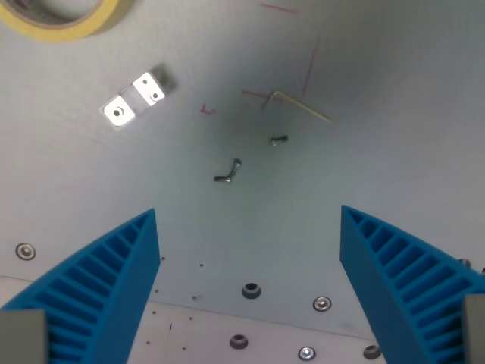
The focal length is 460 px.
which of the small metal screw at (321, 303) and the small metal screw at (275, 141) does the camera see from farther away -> The small metal screw at (321, 303)
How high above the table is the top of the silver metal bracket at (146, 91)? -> 0.030 metres
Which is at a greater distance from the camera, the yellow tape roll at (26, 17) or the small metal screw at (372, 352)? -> The small metal screw
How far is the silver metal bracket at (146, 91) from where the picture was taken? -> 0.340 metres
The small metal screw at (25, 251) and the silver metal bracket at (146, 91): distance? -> 0.200 metres
